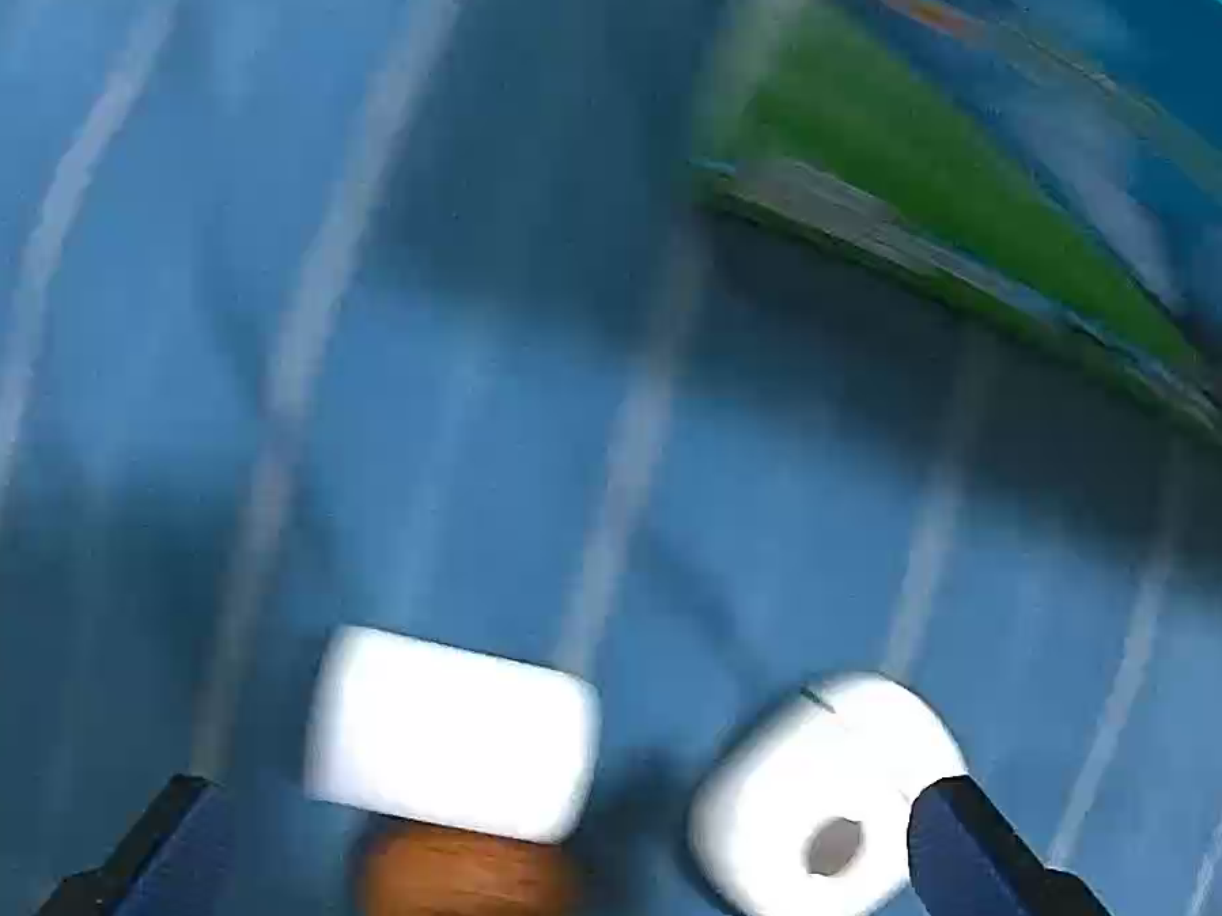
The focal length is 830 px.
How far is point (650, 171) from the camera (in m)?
0.19
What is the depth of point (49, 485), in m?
0.18
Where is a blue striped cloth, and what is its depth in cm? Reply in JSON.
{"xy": [128, 158], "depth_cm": 18.0}
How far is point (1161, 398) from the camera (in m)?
0.18
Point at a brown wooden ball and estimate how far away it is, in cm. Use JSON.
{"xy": [468, 901], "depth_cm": 15.3}
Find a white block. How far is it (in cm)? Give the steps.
Pixel: (450, 731)
Endpoints: (433, 823), (472, 651)
Span in the image = sqrt((472 - 433)^2 + (823 - 651)^2) = 176 px
Physical span: about 3.5 cm
Distance from the camera = focal length * physical span / span in the image = 830 * 3.5 / 176 = 16.5 cm
